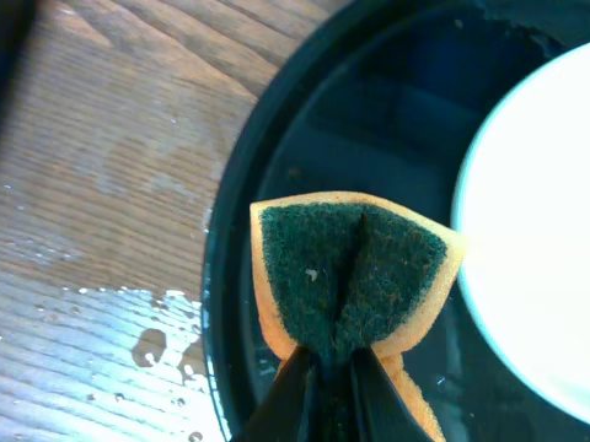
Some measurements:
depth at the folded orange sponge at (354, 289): 0.09 m
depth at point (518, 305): 0.17 m
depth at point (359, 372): 0.08 m
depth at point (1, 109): 0.20 m
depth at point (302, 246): 0.10 m
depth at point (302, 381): 0.07 m
